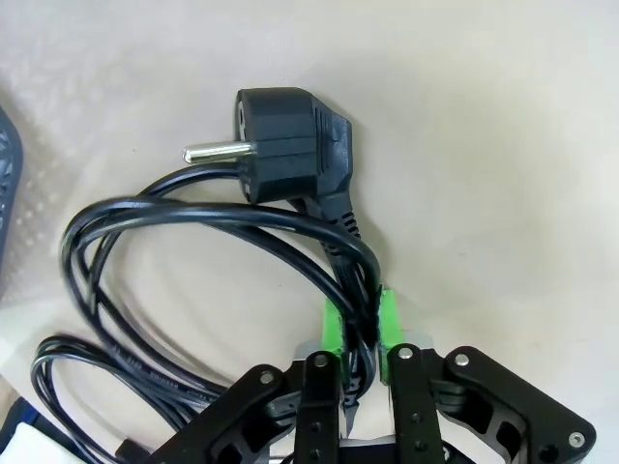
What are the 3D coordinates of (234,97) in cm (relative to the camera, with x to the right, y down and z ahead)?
(-2.9, -5.4, 12.5)

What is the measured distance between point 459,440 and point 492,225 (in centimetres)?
15.5

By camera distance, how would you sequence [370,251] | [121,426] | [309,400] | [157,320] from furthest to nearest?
1. [121,426]
2. [157,320]
3. [370,251]
4. [309,400]

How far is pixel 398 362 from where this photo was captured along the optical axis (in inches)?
3.97

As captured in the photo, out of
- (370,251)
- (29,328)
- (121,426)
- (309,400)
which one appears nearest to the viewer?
(309,400)

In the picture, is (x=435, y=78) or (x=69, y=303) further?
(x=69, y=303)

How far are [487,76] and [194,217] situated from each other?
120 millimetres

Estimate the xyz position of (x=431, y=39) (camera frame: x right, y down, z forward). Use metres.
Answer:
(0.044, -0.072, 0.107)

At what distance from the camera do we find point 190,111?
129mm

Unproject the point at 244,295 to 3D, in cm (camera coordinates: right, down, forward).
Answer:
(-3.1, 2.7, 16.2)

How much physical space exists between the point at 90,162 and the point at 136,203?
4.8 cm

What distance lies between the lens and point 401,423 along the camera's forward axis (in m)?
0.076

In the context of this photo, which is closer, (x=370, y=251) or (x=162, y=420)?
(x=370, y=251)

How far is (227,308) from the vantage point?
0.167 m

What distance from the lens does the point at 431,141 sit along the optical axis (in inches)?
4.85

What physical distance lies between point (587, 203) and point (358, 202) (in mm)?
106

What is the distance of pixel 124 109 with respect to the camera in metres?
0.132

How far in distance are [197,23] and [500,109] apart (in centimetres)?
12.1

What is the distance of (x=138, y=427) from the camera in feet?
0.783

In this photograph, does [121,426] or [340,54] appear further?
[121,426]

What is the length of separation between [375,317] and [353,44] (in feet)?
0.352

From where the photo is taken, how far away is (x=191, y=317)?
17.3 cm

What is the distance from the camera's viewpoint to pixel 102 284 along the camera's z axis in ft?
0.572
